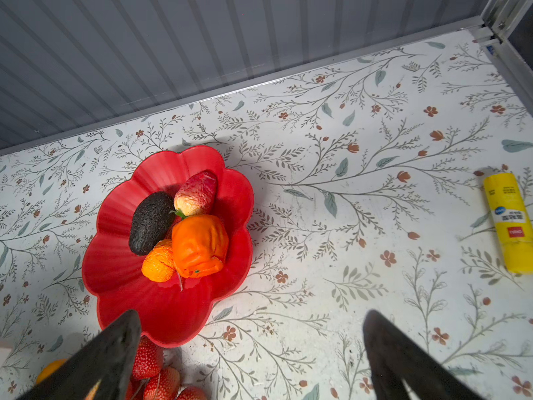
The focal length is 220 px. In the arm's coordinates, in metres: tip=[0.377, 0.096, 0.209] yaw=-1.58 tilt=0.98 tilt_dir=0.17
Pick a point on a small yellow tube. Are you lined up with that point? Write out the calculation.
Small yellow tube: pixel (518, 240)
Spot straight below the gripper: (293, 321)
Error right in the picture ≈ 0.227 m
Error up in the picture ≈ 0.063 m
Picture right, in the arm's axes = (cos(yaw), sin(yaw)) = (cos(-1.58), sin(-1.58)) = (-0.009, -1.000)
Picture up, in the arm's axes = (-sin(yaw), cos(yaw)) = (1.000, -0.009)
Move = error right · picture right + error up · picture up = 0.227 · (-0.009, -1.000) + 0.063 · (1.000, -0.009) = (0.061, -0.228) m
New position = tip + move = (0.377, 0.096) + (0.061, -0.228) = (0.438, -0.132) m
Length of the move = √(0.061² + (-0.228)²) = 0.236 m
Lined up (within 0.02 m)? 0.236 ≥ 0.02, so no
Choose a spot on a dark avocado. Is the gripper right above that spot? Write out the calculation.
Dark avocado: pixel (154, 217)
Spot straight below the gripper: (293, 321)
Error right in the picture ≈ -0.182 m
Error up in the picture ≈ 0.125 m
Picture right, in the arm's axes = (cos(yaw), sin(yaw)) = (cos(-1.58), sin(-1.58)) = (-0.009, -1.000)
Picture up, in the arm's axes = (-sin(yaw), cos(yaw)) = (1.000, -0.009)
Move = error right · picture right + error up · picture up = -0.182 · (-0.009, -1.000) + 0.125 · (1.000, -0.009) = (0.127, 0.181) m
New position = tip + move = (0.377, 0.096) + (0.127, 0.181) = (0.504, 0.277) m
Length of the move = √(0.127² + 0.181²) = 0.221 m
Lined up (within 0.02 m)? 0.221 ≥ 0.02, so no
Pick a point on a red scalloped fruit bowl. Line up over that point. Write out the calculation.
Red scalloped fruit bowl: pixel (174, 311)
Spot straight below the gripper: (293, 321)
Error right in the picture ≈ -0.149 m
Error up in the picture ≈ 0.012 m
Picture right, in the arm's axes = (cos(yaw), sin(yaw)) = (cos(-1.58), sin(-1.58)) = (-0.009, -1.000)
Picture up, in the arm's axes = (-sin(yaw), cos(yaw)) = (1.000, -0.009)
Move = error right · picture right + error up · picture up = -0.149 · (-0.009, -1.000) + 0.012 · (1.000, -0.009) = (0.013, 0.149) m
New position = tip + move = (0.377, 0.096) + (0.013, 0.149) = (0.390, 0.245) m
Length of the move = √(0.013² + 0.149²) = 0.150 m
Lined up already (within 0.02 m)? 0.150 ≥ 0.02, so no
